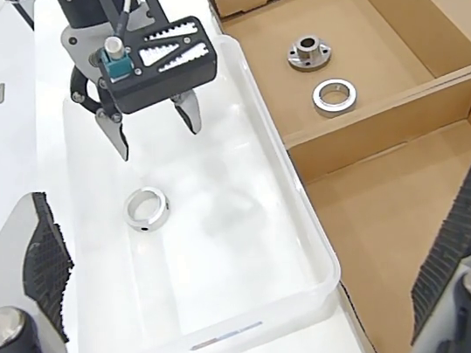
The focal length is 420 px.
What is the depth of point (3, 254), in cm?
9.5
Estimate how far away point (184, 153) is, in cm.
49.9
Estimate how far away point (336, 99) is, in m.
0.497
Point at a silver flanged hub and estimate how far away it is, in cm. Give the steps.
Position in the image: (310, 51)
Endpoints: (287, 53), (330, 53)
Size in pixels = 330 - 287 = 43 px
Physical size ~ 5.4 cm
Depth = focal length * physical size / size in pixels = 420 * 5.4 / 43 = 52.7 cm
